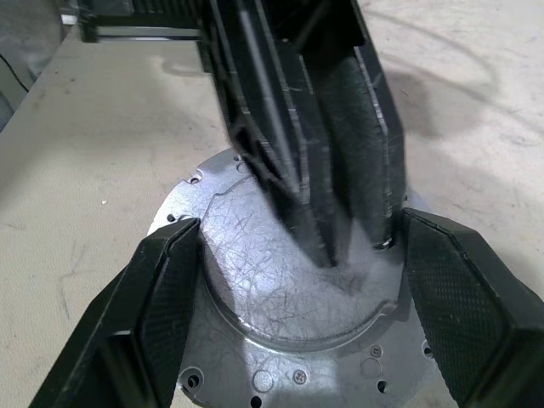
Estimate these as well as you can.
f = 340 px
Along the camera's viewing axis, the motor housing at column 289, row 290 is 3.6 inches out.
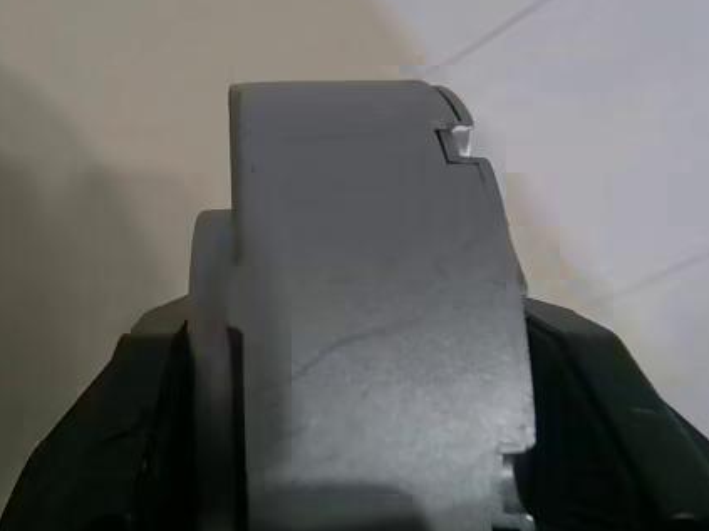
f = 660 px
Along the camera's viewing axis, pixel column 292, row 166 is 3.1 inches out.
